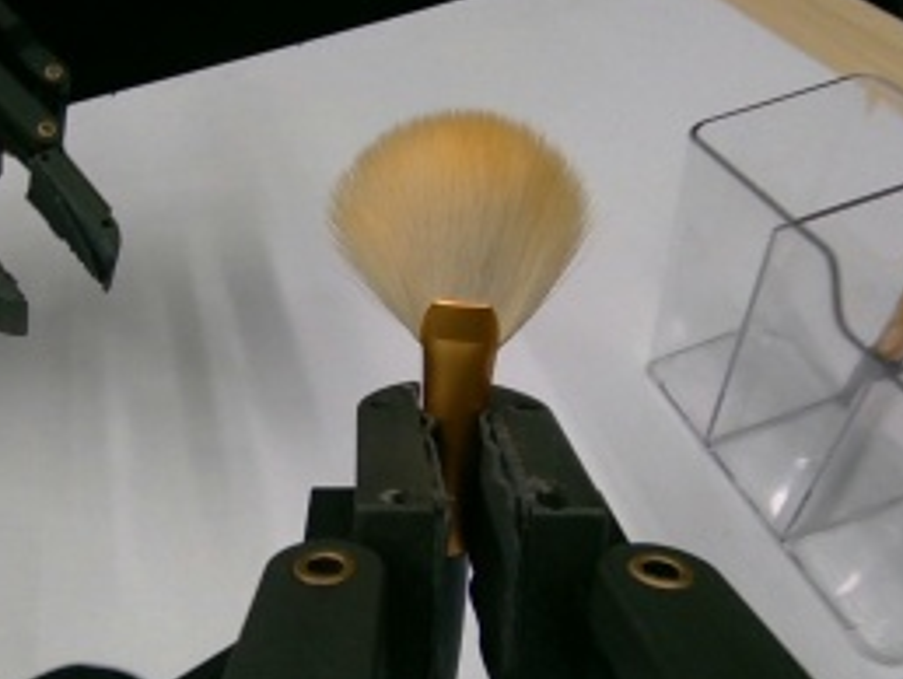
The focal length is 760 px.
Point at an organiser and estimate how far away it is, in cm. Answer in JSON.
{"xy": [883, 358], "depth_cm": 17.5}
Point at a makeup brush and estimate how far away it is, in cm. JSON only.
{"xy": [460, 201], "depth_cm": 9.5}
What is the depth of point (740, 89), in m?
0.40
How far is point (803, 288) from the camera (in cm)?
18.9
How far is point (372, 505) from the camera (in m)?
0.07
